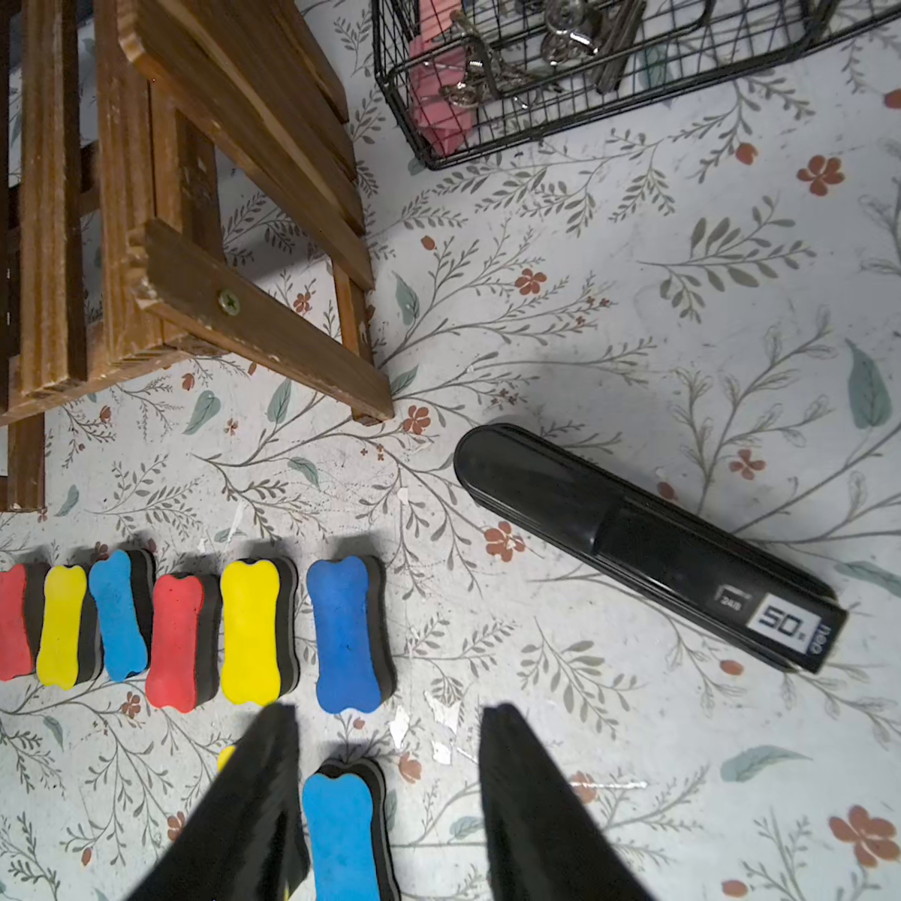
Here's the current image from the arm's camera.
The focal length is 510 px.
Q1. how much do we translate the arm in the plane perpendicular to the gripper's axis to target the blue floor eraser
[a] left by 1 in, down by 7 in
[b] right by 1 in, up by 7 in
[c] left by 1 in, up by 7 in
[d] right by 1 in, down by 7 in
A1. [a] left by 1 in, down by 7 in

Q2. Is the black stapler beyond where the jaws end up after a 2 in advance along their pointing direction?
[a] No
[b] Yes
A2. [b] Yes

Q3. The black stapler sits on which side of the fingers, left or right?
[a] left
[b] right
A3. [b] right

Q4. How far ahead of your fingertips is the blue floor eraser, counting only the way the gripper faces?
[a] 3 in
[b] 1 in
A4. [a] 3 in

